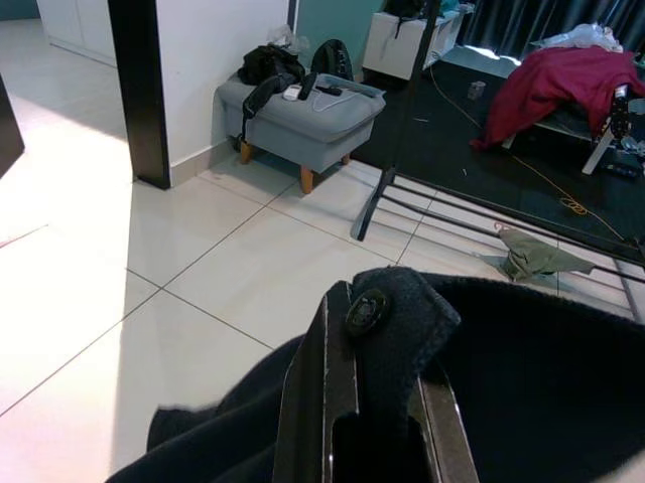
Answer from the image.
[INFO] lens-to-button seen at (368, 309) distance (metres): 0.07
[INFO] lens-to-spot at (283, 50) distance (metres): 1.50
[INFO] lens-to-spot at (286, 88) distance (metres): 1.46
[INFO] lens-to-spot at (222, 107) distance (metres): 1.57
